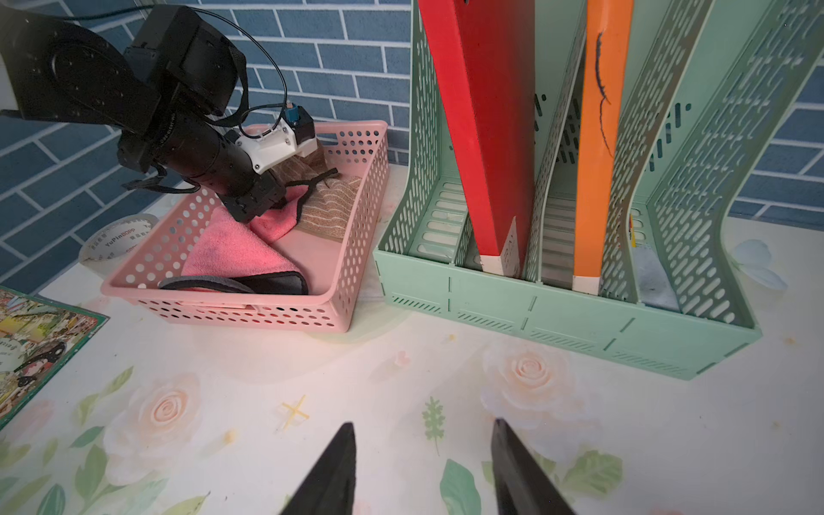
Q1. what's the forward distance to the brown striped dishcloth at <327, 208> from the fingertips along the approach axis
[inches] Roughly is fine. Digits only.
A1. 15

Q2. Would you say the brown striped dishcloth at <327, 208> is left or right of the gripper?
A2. left

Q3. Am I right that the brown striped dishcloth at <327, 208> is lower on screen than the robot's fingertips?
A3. no

